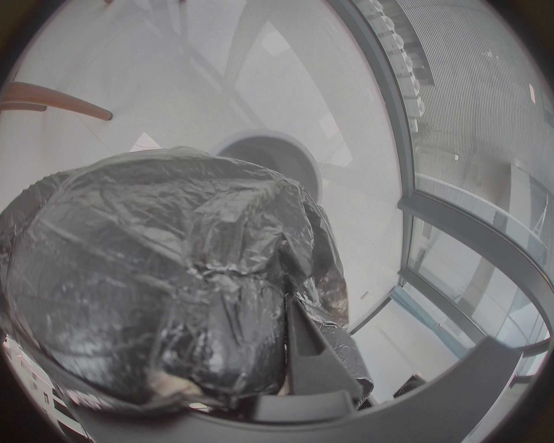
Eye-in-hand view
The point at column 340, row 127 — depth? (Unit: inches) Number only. 18.7
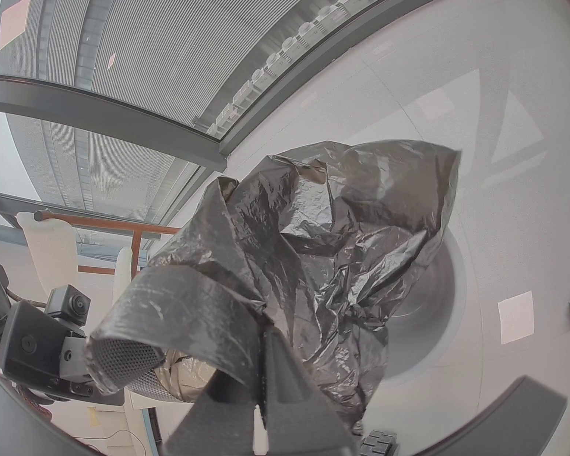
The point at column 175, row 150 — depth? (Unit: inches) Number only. 28.8
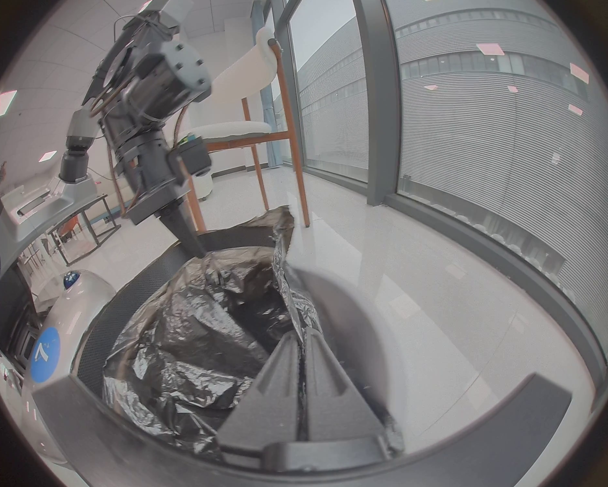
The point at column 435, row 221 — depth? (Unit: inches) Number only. 23.7
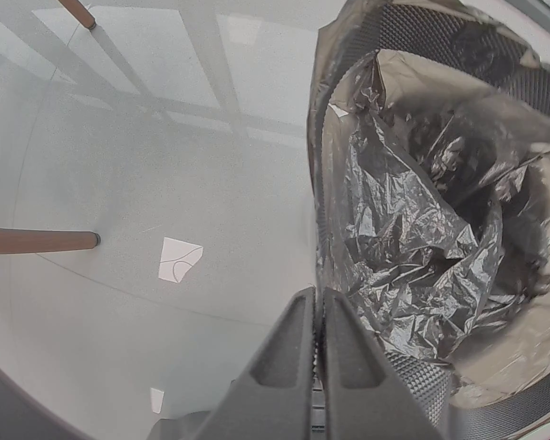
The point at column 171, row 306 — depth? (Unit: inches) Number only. 14.6
